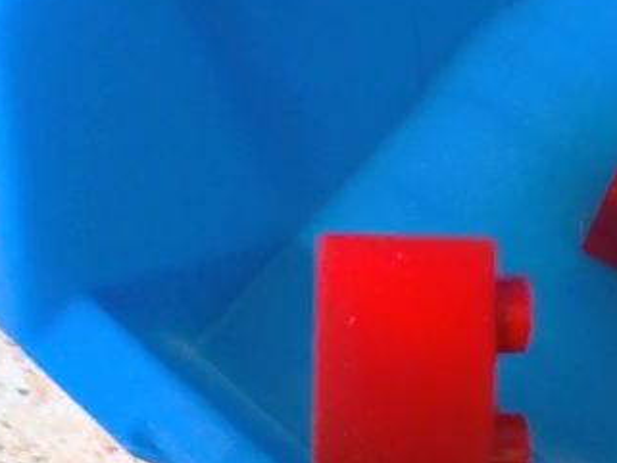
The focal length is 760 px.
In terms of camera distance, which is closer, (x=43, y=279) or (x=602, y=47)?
(x=43, y=279)

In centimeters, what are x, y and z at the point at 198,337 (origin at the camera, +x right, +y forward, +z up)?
(-2.7, 19.1, -2.7)

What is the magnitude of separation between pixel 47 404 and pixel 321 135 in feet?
0.327

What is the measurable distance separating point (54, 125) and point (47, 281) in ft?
0.104

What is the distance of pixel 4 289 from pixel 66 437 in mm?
73

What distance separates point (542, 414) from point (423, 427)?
10.9 centimetres

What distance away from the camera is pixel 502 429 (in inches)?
3.13

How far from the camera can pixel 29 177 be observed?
12.1 cm

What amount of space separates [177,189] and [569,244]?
0.335 ft

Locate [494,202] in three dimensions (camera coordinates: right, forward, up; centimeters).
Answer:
(5.0, 19.9, 0.8)

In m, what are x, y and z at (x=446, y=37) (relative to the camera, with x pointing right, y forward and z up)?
(0.036, 0.200, 0.050)

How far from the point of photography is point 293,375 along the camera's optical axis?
0.618ft

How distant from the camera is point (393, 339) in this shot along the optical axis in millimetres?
81

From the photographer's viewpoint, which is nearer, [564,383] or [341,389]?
[341,389]

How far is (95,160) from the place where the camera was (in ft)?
0.418

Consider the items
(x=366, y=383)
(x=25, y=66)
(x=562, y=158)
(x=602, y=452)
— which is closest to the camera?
(x=366, y=383)

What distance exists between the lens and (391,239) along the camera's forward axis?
8.3 centimetres

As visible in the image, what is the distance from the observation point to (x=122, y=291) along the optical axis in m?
0.152

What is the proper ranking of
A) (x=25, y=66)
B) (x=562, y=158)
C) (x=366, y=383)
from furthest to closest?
(x=562, y=158) > (x=25, y=66) > (x=366, y=383)

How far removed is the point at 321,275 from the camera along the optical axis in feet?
0.273

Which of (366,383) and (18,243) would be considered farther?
(18,243)

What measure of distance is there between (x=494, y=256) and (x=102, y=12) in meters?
0.066

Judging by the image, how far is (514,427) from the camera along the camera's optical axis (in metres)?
0.080
